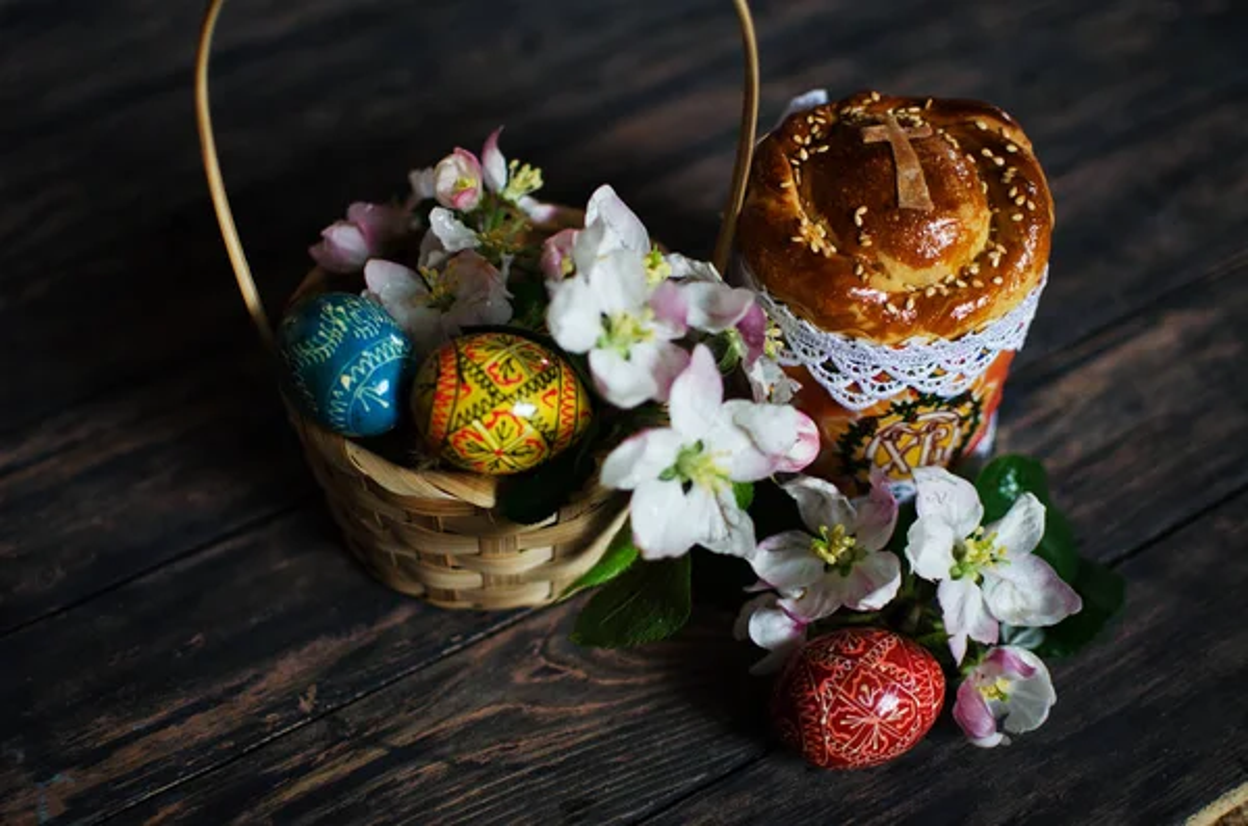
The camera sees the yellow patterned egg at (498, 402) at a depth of 0.663 m.
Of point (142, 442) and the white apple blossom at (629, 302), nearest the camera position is the white apple blossom at (629, 302).
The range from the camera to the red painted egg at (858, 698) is 0.696 m.
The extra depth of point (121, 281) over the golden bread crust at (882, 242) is 0.135 m.
